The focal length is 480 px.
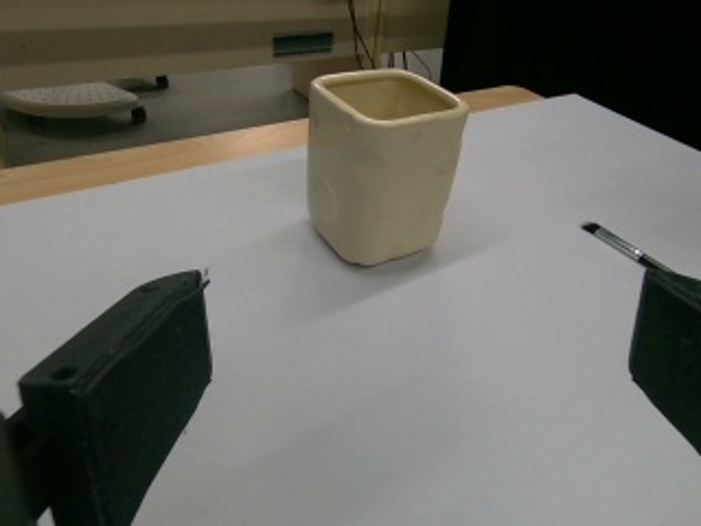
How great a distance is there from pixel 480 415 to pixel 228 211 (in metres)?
0.235

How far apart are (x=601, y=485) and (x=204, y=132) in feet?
5.899

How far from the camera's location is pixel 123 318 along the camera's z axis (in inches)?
2.90

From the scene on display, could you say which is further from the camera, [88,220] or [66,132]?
[66,132]

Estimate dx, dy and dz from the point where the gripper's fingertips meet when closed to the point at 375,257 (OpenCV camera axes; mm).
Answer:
(2, -10, 204)

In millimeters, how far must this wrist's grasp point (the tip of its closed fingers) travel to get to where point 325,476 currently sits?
138

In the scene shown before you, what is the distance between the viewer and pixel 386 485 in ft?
0.696

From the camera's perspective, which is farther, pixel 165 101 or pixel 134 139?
pixel 165 101

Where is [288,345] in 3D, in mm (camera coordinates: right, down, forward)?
(-35, 47, 271)

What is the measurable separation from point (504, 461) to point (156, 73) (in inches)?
56.40

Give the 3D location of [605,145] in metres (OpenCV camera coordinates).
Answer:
(0.292, -0.134, 0.529)

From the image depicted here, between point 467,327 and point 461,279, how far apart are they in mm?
46

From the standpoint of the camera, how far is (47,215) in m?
0.345

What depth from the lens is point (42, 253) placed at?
0.315 meters

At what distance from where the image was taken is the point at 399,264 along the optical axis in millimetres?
334

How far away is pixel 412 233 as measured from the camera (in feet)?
1.042

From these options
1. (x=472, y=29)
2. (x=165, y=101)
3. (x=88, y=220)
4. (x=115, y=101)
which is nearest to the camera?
(x=88, y=220)

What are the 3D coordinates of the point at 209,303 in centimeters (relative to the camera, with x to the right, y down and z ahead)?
(-8.5, 2.5, 29.2)

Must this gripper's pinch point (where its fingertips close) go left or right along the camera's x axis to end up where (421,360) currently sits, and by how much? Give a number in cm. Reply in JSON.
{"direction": "right", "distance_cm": 2.6}

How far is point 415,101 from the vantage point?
1.071 ft

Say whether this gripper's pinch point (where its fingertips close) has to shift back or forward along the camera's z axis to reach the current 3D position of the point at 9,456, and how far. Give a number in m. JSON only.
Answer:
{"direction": "back", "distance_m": 0.058}

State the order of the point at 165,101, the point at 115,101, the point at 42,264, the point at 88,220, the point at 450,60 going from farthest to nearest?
the point at 165,101 → the point at 115,101 → the point at 450,60 → the point at 88,220 → the point at 42,264

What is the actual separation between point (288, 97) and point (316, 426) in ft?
6.807

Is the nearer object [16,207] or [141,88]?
[16,207]

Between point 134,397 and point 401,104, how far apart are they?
30.3 cm

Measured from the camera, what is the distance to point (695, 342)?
76 mm

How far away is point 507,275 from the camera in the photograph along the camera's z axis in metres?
0.335
